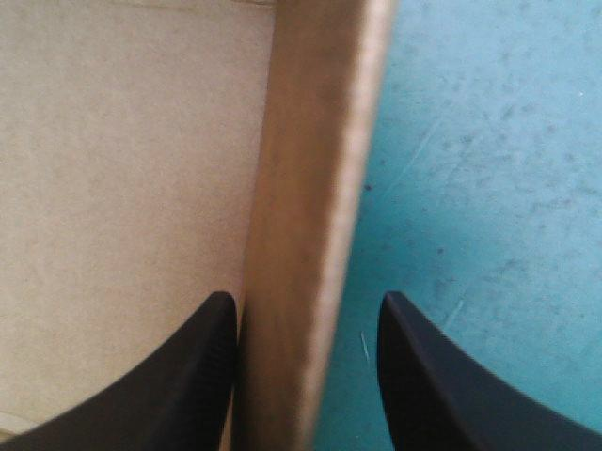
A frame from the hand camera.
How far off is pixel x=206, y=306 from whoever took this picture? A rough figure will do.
108 mm
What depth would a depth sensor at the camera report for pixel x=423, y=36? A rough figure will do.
140 mm
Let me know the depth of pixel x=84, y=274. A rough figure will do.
167 mm
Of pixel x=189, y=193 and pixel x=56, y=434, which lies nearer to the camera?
Pixel x=56, y=434
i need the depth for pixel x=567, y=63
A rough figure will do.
136 mm
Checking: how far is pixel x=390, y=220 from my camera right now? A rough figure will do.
151 mm
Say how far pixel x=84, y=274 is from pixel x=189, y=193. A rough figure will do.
50 mm
